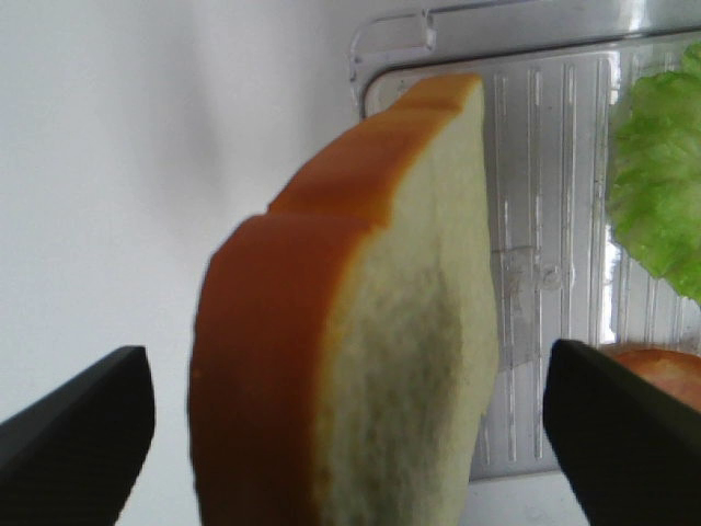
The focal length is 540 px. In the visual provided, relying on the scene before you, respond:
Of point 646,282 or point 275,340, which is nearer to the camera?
point 275,340

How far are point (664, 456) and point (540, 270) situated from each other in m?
0.128

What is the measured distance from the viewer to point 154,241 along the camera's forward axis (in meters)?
0.196

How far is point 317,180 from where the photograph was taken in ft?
0.310

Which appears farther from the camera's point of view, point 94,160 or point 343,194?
point 94,160

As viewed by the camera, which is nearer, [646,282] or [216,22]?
[216,22]

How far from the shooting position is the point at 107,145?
18.4 centimetres

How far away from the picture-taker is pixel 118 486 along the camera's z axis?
0.104m

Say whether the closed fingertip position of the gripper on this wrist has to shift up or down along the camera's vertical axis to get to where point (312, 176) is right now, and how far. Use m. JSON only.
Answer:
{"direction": "up", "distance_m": 0.043}

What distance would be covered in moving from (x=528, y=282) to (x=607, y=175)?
0.047 m

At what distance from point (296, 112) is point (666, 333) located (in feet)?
0.550

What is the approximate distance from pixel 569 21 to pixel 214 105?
0.119m

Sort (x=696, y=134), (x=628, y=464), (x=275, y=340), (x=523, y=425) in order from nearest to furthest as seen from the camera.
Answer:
(x=275, y=340) → (x=628, y=464) → (x=696, y=134) → (x=523, y=425)

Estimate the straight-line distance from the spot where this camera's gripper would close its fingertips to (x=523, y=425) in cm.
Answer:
13.8

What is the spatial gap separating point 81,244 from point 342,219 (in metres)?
0.146

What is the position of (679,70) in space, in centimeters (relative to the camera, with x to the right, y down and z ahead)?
(11.1, -5.6, 18.2)

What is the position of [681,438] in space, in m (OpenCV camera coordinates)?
(0.048, 0.029, 0.079)

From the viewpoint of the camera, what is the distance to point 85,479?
0.092m

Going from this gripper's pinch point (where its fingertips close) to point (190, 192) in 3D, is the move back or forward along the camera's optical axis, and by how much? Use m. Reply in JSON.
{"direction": "forward", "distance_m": 0.070}

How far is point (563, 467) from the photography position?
0.373 ft

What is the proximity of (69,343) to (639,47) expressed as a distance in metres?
0.228

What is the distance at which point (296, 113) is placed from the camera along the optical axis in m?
0.183

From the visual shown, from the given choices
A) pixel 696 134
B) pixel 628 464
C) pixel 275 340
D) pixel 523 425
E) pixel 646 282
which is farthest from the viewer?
pixel 523 425

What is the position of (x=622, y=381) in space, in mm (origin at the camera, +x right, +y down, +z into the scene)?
(49, 26, 97)

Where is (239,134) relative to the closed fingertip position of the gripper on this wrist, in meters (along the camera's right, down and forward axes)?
(-0.037, -0.067, 0.064)

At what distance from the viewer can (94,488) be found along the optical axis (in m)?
0.095

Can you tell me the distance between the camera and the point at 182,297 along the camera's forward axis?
20.3 cm
